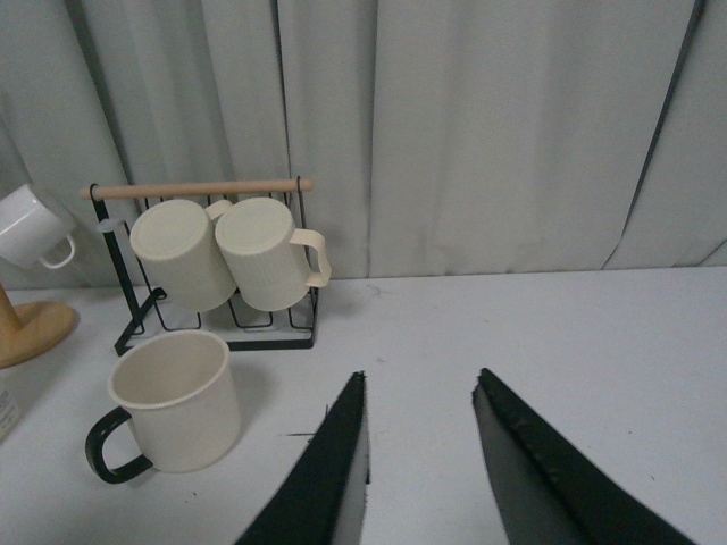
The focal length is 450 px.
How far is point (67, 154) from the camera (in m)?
0.509
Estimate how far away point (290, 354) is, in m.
0.509
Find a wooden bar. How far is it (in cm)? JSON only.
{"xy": [261, 186], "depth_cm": 48.2}
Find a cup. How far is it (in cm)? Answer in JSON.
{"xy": [170, 385], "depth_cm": 41.5}
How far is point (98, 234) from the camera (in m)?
0.575
